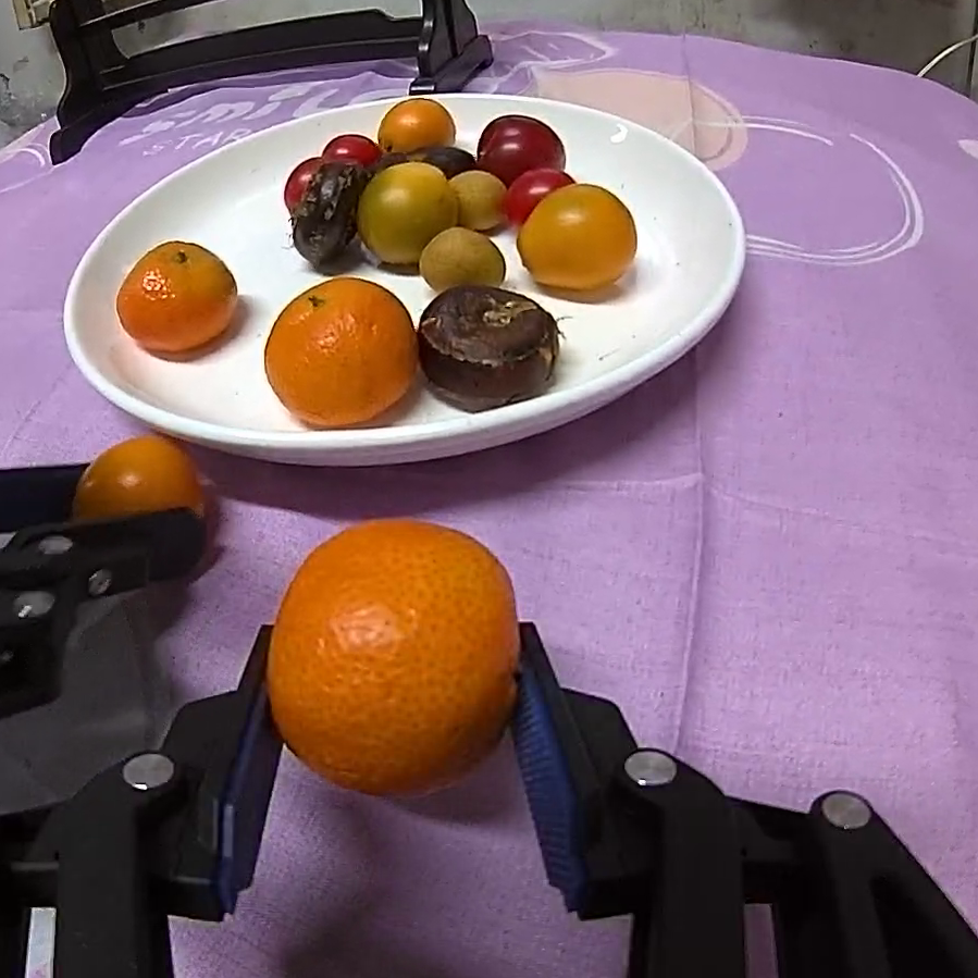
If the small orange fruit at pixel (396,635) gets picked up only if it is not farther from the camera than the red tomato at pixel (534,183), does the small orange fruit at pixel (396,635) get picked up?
yes
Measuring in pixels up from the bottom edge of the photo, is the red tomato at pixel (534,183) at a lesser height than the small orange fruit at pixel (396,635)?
no
